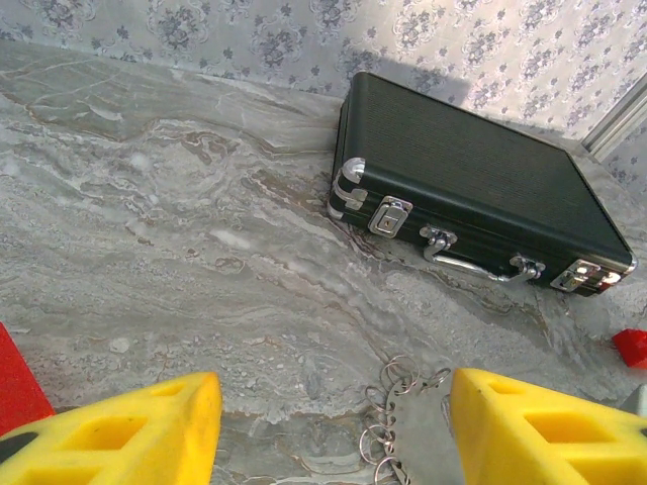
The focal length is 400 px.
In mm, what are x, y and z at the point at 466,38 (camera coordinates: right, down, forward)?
(194, -287, 552)

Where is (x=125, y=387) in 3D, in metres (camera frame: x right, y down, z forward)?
(-0.116, 0.083, 0.226)

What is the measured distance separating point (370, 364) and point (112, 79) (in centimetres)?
37.8

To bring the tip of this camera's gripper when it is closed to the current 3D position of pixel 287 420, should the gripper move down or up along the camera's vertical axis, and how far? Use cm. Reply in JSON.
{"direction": "down", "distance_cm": 7.4}

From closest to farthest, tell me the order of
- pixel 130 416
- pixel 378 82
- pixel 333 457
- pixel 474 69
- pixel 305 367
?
pixel 130 416 < pixel 333 457 < pixel 305 367 < pixel 378 82 < pixel 474 69

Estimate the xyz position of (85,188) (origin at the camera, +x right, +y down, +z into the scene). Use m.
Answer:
(-0.189, -0.042, 0.305)

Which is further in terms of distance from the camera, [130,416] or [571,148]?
[571,148]

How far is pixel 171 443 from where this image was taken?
68mm

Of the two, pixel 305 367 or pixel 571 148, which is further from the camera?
pixel 571 148

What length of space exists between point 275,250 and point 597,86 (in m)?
0.69

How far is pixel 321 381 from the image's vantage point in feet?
0.88

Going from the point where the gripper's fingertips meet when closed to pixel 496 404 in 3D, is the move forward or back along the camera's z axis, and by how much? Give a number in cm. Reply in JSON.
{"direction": "back", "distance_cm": 2.2}

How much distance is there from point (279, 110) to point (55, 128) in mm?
226

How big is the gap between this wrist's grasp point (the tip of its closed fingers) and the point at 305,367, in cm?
18.4

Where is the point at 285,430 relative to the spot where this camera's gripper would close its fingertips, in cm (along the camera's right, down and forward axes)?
(-2.7, 7.8, 14.6)

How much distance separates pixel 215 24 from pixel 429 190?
325 millimetres

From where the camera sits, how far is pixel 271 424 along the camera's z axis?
0.24m

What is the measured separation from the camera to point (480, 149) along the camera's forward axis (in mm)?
417

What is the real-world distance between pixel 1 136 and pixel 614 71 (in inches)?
33.57

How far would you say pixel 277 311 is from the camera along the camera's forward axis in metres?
0.29

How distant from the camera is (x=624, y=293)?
45.5cm

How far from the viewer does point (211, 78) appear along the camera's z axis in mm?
464

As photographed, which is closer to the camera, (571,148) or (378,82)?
(378,82)

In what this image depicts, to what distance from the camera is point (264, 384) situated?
0.25 m

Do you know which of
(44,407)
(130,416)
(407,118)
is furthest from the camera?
(407,118)

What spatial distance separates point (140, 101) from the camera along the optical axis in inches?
15.53

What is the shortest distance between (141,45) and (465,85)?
1.504 ft
